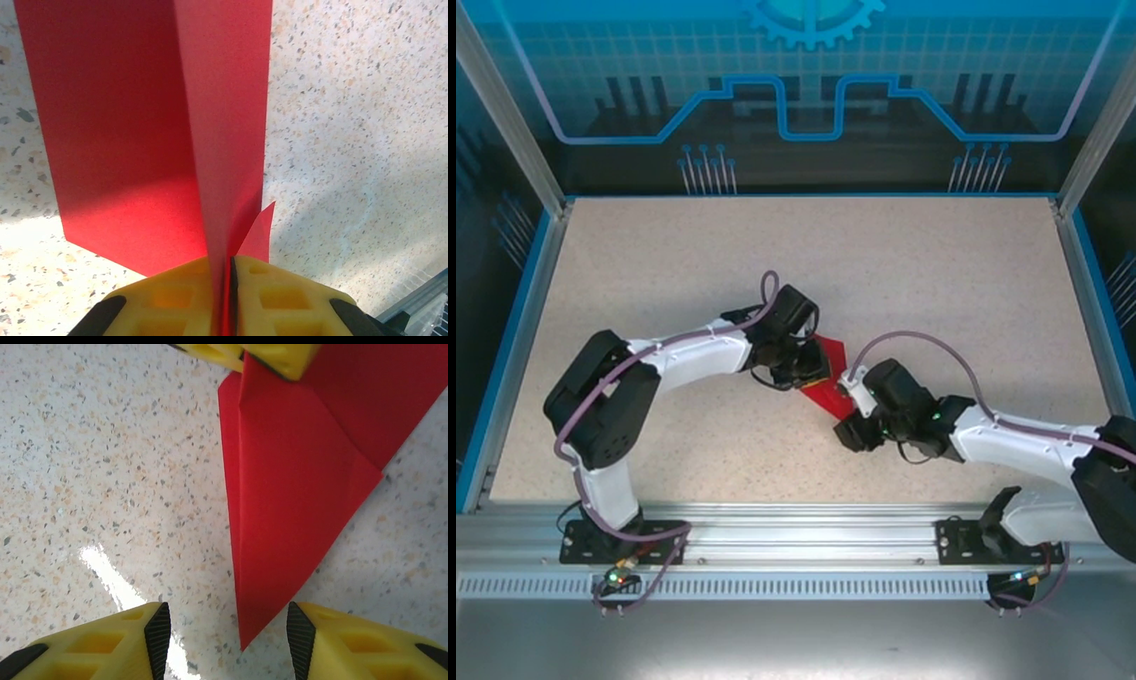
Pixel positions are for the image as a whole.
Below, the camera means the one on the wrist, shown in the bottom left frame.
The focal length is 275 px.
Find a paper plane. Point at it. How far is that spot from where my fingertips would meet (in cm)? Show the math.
Where the fingertips would meet: pixel (228, 616), depth ~ 9.3 cm
Paper plane: pixel (287, 498), depth ~ 12.2 cm
Forward = object depth - fingertip depth = 12.2 - 9.3 = 2.9 cm
Right of the fingertips ~ 2.6 cm
Down from the fingertips ~ -4.2 cm
Total distance = sqrt(forward**2 + right**2 + down**2) = sqrt(2.9**2 + 2.6**2 + (-4.2)**2) = 5.7 cm
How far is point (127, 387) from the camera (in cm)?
16.0
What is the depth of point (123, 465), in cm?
15.1
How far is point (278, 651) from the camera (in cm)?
12.1
